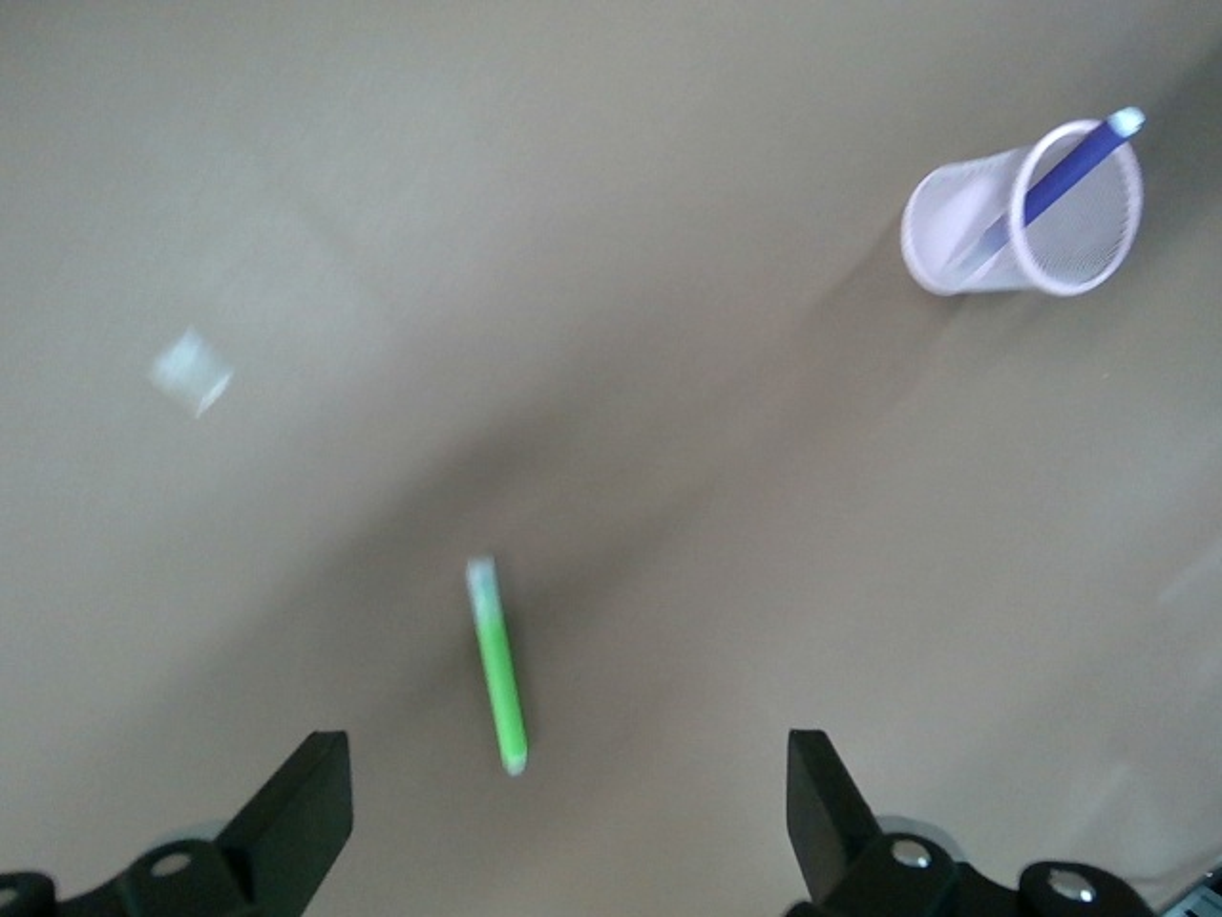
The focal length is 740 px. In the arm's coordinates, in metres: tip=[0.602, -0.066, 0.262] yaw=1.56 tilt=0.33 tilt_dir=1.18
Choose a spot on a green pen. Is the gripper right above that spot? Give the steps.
Green pen: pixel (497, 663)
Where the gripper would land: (453, 484)
Gap right in the picture ≈ 0.017 m
Gap up in the picture ≈ -0.108 m
Picture right, in the arm's axes = (cos(yaw), sin(yaw)) = (cos(1.56), sin(1.56)) = (0.011, 1.000)
Picture up, in the arm's axes = (-sin(yaw), cos(yaw)) = (-1.000, 0.011)
Move = gap right · picture right + gap up · picture up = 0.017 · (0.011, 1.000) + (-0.108) · (-1.000, 0.011) = (0.108, 0.016) m
Target = tip + move = (0.602, -0.066) + (0.108, 0.016) = (0.710, -0.050) m
Distance to move = √(0.108² + 0.016²) = 0.109 m
Lined up (within 0.02 m)? 0.109 ≥ 0.02, so no
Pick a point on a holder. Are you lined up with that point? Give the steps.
Holder: pixel (1014, 213)
Where the gripper would land: (453, 484)
Gap right in the picture ≈ 0.291 m
Gap up in the picture ≈ 0.142 m
Picture right, in the arm's axes = (cos(yaw), sin(yaw)) = (cos(1.56), sin(1.56)) = (0.011, 1.000)
Picture up, in the arm's axes = (-sin(yaw), cos(yaw)) = (-1.000, 0.011)
Move = gap right · picture right + gap up · picture up = 0.291 · (0.011, 1.000) + 0.142 · (-1.000, 0.011) = (-0.139, 0.293) m
Target = tip + move = (0.602, -0.066) + (-0.139, 0.293) = (0.463, 0.227) m
Distance to move = √((-0.139)² + 0.293²) = 0.324 m
Lined up (within 0.02 m)? 0.324 ≥ 0.02, so no
